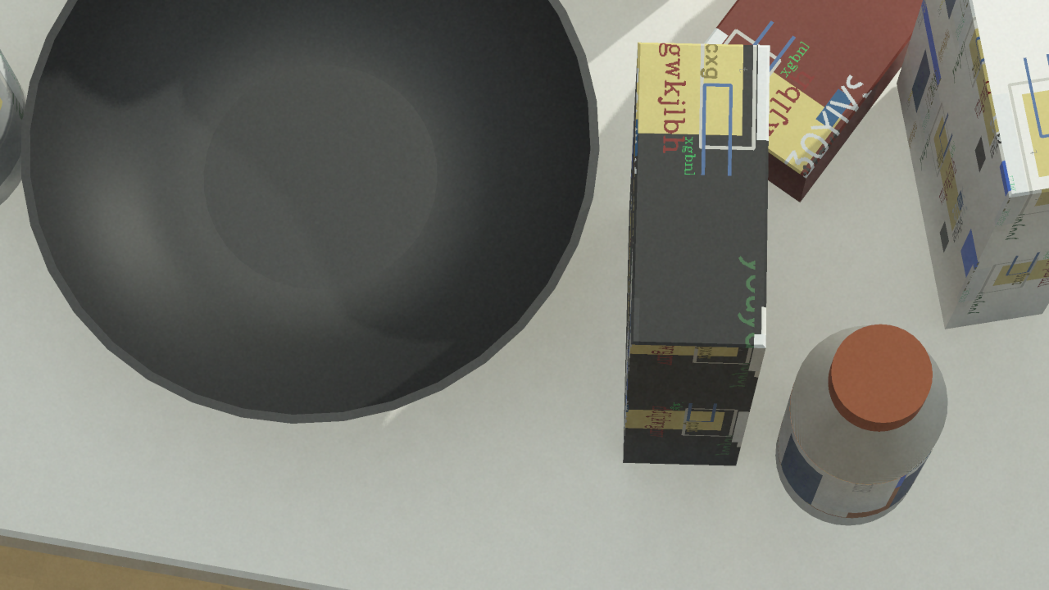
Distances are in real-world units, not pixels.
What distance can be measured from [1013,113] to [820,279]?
169mm

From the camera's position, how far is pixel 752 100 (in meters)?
0.870

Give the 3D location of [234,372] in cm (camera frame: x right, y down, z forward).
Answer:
(-9.6, 2.6, 100.9)

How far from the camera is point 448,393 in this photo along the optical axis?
1031 millimetres

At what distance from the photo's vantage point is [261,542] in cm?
101.9

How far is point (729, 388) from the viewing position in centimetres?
90.6

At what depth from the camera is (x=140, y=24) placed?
3.411 ft

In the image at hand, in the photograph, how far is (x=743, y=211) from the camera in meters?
0.862

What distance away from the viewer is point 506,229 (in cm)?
102.8

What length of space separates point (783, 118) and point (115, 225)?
0.749 ft

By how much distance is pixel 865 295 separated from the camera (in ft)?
3.399

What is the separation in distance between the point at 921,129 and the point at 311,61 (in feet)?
0.696

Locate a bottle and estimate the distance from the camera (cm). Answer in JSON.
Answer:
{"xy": [860, 424], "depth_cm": 90.5}

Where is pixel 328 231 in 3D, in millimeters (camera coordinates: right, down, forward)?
(-67, -22, 1041)

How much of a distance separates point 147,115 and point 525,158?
0.132 metres
